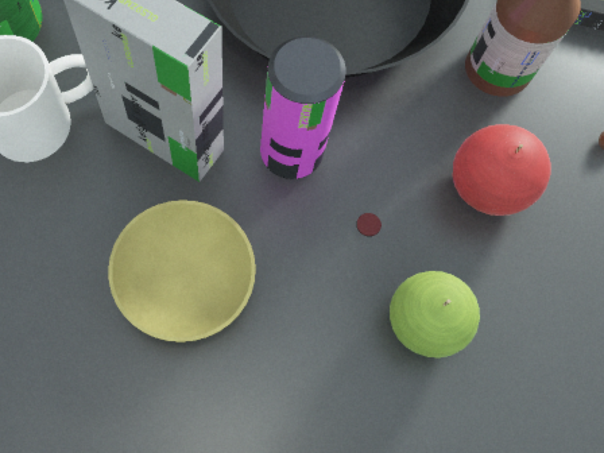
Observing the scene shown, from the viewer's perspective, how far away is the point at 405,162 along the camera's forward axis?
626 millimetres

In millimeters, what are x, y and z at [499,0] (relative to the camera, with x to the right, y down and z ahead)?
(150, -174, 584)

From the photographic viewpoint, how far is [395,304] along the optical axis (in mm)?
542

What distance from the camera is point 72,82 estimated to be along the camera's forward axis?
624mm

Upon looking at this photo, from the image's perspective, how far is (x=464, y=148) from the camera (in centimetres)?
58.3

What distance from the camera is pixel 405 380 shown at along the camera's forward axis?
56.3cm

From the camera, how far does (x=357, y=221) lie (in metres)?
0.602

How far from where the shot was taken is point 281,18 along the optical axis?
26.02 inches

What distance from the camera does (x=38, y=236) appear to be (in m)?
0.573

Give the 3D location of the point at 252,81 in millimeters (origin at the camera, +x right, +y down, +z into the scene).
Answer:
(-44, -128, 641)

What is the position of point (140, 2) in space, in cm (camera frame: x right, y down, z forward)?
(-10.2, -14.3, 45.0)

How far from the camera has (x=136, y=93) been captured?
1.699 ft
